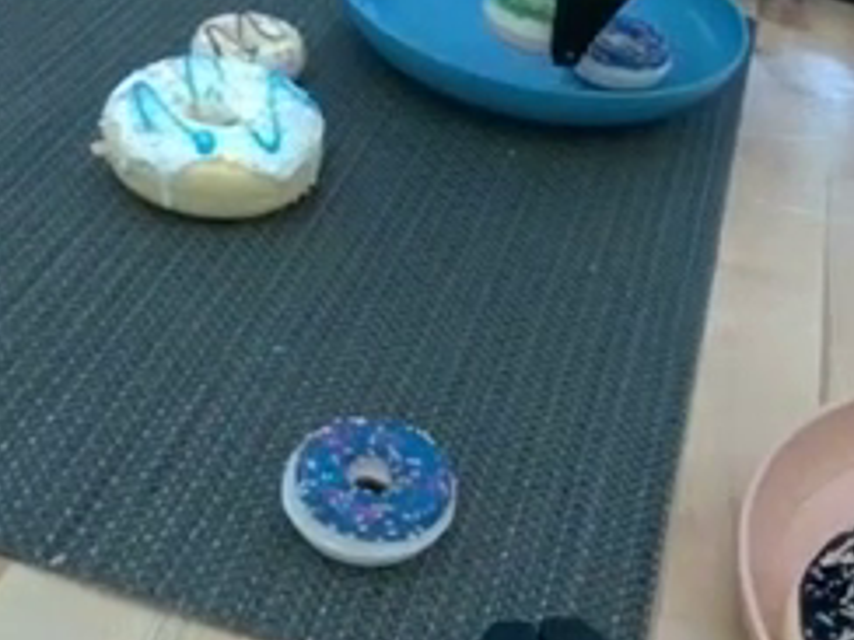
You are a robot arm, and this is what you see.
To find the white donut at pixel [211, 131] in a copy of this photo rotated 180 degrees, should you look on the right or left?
Right

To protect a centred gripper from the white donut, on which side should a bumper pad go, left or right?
Left

